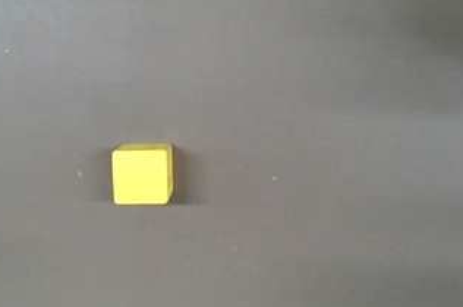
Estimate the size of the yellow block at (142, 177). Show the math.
Actual span: about 5.4 cm
Edge pixels: (142, 143), (142, 203)
Apparent span = 203 - 143 = 60 px
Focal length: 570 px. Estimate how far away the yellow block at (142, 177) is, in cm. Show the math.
Depth = focal length * actual span / apparent span = 570 * 5.4 / 60 = 51.3 cm
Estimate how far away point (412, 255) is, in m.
0.528
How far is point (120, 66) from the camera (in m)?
0.553
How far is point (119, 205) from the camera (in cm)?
57.2
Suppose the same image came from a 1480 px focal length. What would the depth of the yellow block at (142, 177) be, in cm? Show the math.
Depth = focal length * actual span / apparent span = 1480 * 5.4 / 60 = 133.2 cm
